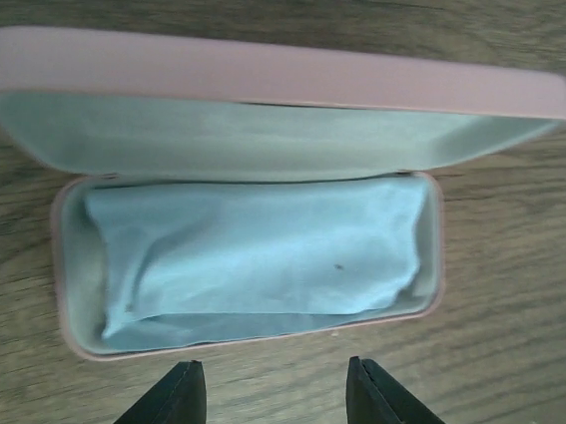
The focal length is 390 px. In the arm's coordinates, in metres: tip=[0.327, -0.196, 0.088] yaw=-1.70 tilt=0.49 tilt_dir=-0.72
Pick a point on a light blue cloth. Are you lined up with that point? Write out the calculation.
Light blue cloth: pixel (214, 262)
Spot straight below the gripper: (228, 320)
Offset right in the image ≈ -0.005 m
Offset up in the image ≈ 0.024 m
Image right, in the arm's axes = (cos(yaw), sin(yaw)) = (cos(-1.70), sin(-1.70)) = (-0.129, -0.992)
Image up, in the arm's axes = (-sin(yaw), cos(yaw)) = (0.992, -0.129)
Move = offset right × image right + offset up × image up = -0.005 × (-0.129, -0.992) + 0.024 × (0.992, -0.129) = (0.024, 0.002) m
Target = tip + move = (0.327, -0.196) + (0.024, 0.002) = (0.351, -0.194) m
Length of the move = √(0.024² + 0.002²) = 0.024 m
Lined up (within 0.02 m)? 0.024 ≥ 0.02, so no
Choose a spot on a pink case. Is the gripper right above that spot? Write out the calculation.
Pink case: pixel (506, 107)
Spot straight below the gripper: (228, 320)
Offset right in the image ≈ 0.069 m
Offset up in the image ≈ 0.072 m
Image right, in the arm's axes = (cos(yaw), sin(yaw)) = (cos(-1.70), sin(-1.70)) = (-0.129, -0.992)
Image up, in the arm's axes = (-sin(yaw), cos(yaw)) = (0.992, -0.129)
Move = offset right × image right + offset up × image up = 0.069 × (-0.129, -0.992) + 0.072 × (0.992, -0.129) = (0.063, -0.078) m
Target = tip + move = (0.327, -0.196) + (0.063, -0.078) = (0.390, -0.274) m
Length of the move = √(0.063² + (-0.078)²) = 0.100 m
Lined up (within 0.02 m)? 0.100 ≥ 0.02, so no
